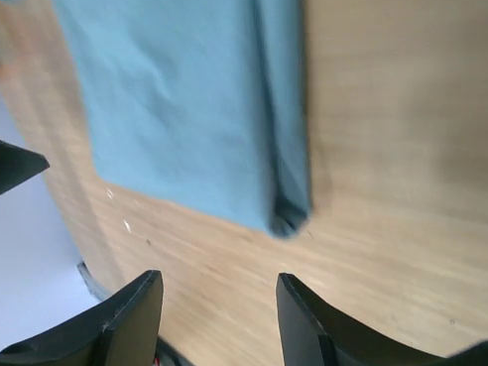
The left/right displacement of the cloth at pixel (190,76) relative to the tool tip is 1.5 cm left.
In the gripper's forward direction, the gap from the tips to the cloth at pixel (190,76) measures 10.6 cm.
